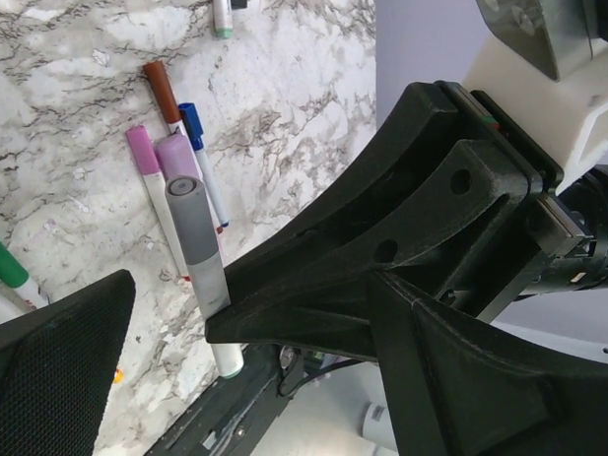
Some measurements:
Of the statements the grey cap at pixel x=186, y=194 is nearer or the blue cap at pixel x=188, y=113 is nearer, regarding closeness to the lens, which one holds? the grey cap is nearer
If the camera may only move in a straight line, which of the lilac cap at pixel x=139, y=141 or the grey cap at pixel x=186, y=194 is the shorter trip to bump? the grey cap
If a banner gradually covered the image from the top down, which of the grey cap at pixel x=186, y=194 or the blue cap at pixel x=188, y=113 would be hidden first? the blue cap
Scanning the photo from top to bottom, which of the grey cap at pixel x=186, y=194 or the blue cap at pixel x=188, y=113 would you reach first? the blue cap
